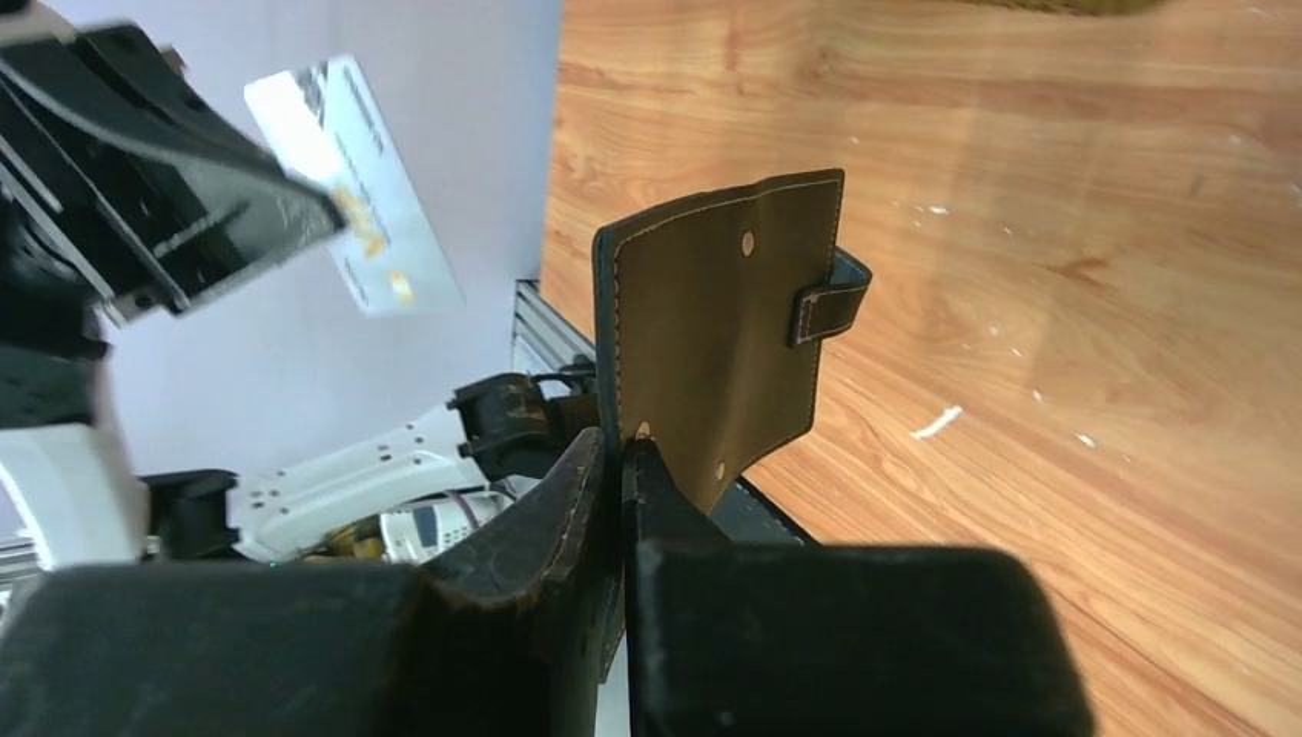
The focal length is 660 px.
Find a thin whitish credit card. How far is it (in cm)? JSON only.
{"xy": [313, 108], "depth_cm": 20.8}
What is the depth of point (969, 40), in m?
0.30
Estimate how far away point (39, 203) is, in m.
0.23
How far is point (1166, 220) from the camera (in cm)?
24.1
